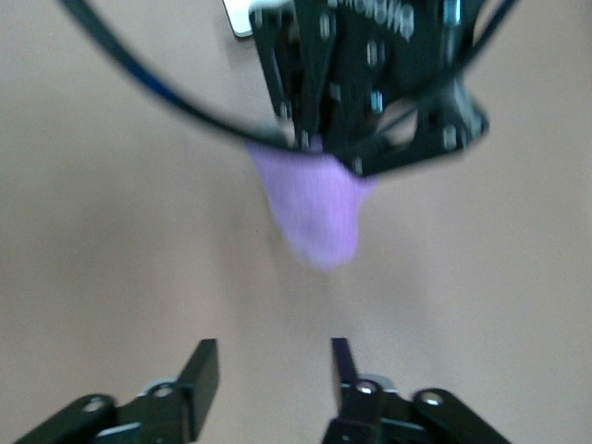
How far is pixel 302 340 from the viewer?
42.5 centimetres

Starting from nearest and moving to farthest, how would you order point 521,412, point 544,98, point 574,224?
1. point 521,412
2. point 574,224
3. point 544,98

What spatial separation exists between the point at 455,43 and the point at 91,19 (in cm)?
14.0

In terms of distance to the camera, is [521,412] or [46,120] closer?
[521,412]

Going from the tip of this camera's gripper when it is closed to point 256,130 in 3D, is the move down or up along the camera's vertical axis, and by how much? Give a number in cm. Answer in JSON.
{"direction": "up", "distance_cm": 11.3}

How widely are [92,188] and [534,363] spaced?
1.913ft

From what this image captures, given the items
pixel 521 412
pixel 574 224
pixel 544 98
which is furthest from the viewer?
pixel 544 98

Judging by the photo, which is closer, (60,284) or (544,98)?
(60,284)

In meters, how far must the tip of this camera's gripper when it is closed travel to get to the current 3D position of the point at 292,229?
0.134

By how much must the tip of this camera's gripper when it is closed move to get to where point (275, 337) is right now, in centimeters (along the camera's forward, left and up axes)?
(26.2, 1.7, -7.6)

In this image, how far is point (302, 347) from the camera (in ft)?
1.390

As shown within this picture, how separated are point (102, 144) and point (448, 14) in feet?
1.490

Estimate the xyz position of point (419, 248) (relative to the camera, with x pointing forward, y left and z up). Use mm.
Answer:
(442, -150, -31)

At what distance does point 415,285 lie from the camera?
43.5 centimetres

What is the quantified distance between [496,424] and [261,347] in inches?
11.24

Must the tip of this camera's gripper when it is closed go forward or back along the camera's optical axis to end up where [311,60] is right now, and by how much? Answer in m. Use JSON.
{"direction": "forward", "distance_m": 0.022}

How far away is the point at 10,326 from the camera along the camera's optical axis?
42.6 cm

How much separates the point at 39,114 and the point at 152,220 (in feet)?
0.711

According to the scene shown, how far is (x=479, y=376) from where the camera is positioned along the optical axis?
41.7 centimetres

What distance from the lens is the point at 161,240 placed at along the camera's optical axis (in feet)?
1.456

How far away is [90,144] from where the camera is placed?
1.525 feet

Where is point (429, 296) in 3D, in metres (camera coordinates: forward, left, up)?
(0.432, -0.159, -0.088)

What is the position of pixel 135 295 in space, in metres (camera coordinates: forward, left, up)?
(0.432, 0.198, -0.088)

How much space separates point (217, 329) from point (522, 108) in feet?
1.592

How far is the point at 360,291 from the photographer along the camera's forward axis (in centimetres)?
43.4

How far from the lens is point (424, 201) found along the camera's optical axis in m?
0.452
